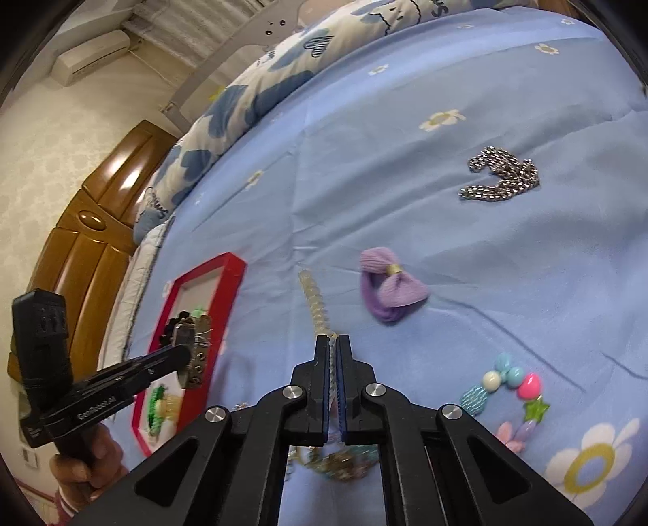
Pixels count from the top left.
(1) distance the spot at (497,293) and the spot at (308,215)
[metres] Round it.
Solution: Straight line: 0.19 m.
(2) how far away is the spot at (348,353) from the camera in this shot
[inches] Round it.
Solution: 4 in or so.
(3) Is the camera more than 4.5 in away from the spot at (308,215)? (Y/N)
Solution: Y.
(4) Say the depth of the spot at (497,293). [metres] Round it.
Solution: Looks like 0.11 m.
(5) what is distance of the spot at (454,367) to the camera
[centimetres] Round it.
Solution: 11 cm from the camera.
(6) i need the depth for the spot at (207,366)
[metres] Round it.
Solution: It's roughly 0.23 m from the lens.
